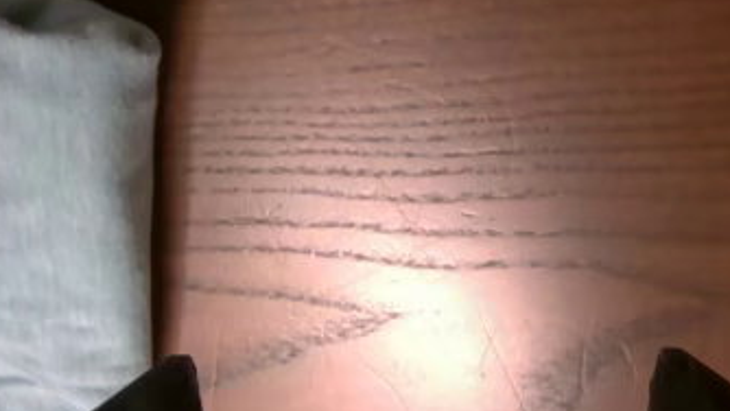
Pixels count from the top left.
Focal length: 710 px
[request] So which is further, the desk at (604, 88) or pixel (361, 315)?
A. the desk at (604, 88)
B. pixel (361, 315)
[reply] B.
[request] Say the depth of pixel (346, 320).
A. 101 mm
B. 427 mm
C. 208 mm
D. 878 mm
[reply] C.
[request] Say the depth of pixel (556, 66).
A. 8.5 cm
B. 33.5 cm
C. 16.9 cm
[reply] C.
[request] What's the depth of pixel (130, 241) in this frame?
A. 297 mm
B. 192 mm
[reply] B.
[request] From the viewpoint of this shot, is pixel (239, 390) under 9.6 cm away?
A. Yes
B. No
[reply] B.
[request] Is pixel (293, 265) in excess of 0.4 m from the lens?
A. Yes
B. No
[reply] B.
